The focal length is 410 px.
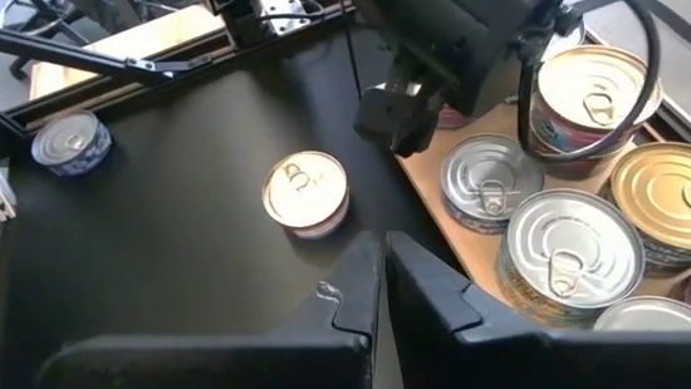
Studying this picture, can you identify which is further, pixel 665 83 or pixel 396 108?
pixel 665 83

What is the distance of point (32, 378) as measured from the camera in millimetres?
410

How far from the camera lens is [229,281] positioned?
42.7cm

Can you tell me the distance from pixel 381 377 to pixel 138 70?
482 millimetres

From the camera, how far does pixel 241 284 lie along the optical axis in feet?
1.39

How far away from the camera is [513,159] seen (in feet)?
1.13

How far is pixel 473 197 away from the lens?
1.115 feet

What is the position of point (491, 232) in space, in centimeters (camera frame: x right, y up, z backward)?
(12.4, -3.2, -34.5)

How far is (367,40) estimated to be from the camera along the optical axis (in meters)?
0.57

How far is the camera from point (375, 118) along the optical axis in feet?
1.05

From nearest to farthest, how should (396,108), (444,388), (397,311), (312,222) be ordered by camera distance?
(444,388) < (397,311) < (396,108) < (312,222)

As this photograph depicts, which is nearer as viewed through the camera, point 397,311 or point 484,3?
point 397,311

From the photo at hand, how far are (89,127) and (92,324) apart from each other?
252mm

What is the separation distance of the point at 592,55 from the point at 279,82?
375 millimetres

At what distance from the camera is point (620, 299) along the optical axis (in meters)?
0.26

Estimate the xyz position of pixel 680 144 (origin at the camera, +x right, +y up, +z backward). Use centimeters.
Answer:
(25.2, 3.7, -30.1)

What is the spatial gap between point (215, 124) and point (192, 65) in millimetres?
106

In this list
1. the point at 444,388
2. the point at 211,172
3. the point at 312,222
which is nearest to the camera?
the point at 444,388

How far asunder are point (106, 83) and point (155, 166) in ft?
0.58

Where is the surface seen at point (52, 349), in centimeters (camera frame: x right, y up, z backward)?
(-30.0, -15.9, -42.2)

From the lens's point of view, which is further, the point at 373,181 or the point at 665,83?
the point at 665,83

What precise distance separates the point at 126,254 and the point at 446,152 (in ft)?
1.21

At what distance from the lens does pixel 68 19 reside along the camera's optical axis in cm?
201.5
